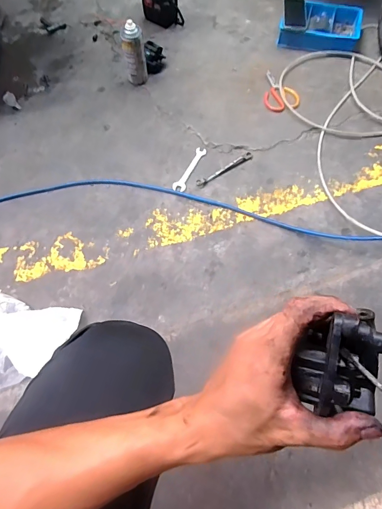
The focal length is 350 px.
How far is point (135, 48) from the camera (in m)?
1.039
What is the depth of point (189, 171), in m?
1.007
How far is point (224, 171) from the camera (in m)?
1.004
